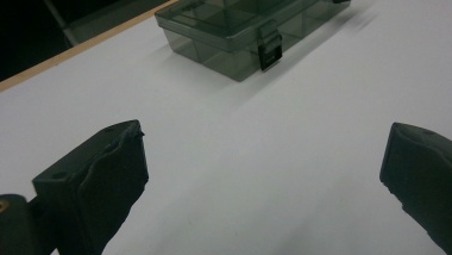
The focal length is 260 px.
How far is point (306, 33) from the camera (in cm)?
28.3
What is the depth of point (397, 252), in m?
0.124
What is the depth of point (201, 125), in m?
0.214
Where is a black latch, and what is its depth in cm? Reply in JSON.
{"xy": [270, 37], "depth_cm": 23.4}
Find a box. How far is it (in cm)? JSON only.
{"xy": [233, 35], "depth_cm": 21.6}
